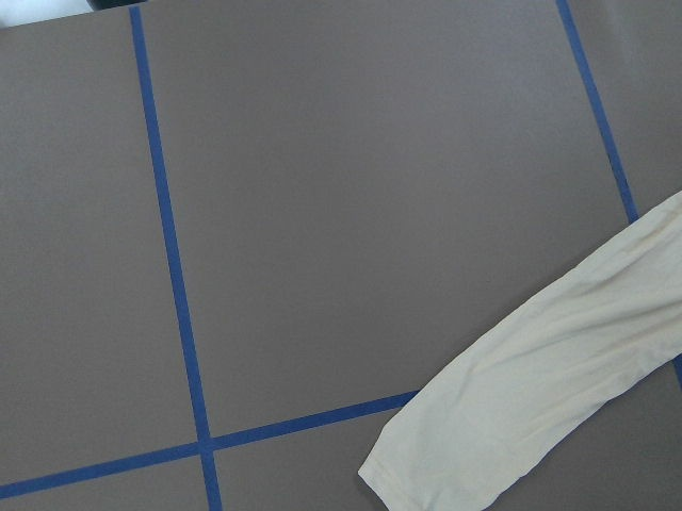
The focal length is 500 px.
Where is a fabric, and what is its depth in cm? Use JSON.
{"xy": [602, 325], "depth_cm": 42.1}
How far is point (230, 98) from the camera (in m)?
0.446
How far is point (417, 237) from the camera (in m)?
0.430
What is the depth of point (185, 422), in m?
0.397
